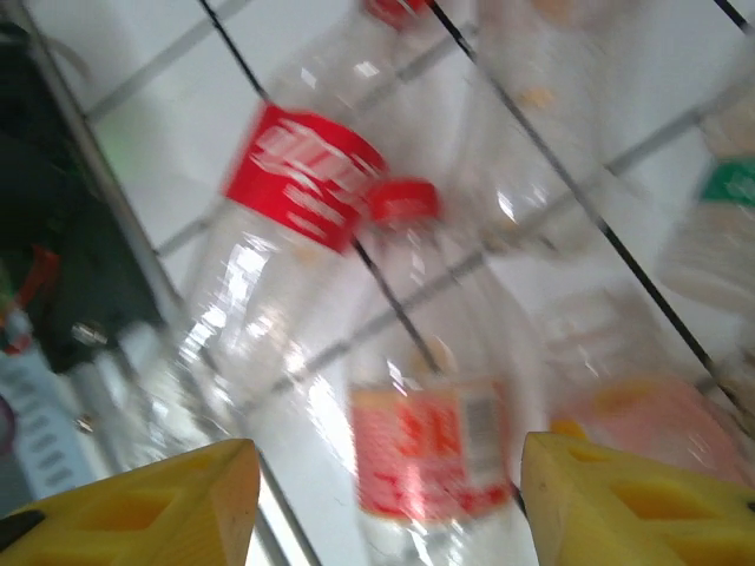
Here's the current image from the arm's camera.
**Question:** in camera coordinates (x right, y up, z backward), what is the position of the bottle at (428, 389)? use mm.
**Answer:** 18, -36, -164

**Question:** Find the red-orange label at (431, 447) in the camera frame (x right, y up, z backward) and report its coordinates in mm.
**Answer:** 19, -55, -160

